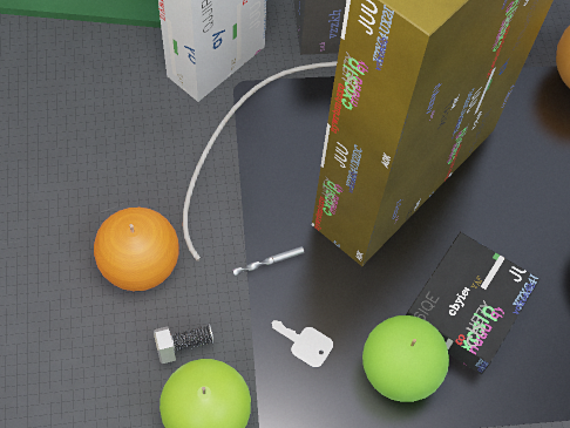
With the box at (427,70) set to zero depth, the key at (306,344) sits at 19 centimeters.
In terms of distance to the camera, between the surface at (142,74) and the bolt at (180,341) the larger belongs to the surface at (142,74).
How much farther the surface at (190,29) is than the surface at (500,29) from the camera: 14 centimeters.
The surface at (191,364) has a depth from the camera of 65 centimeters.
The depth at the surface at (362,228) is 69 centimeters.
The distance from the camera to the surface at (130,284) minus the distance to the surface at (385,137) comes out to 11 centimeters.
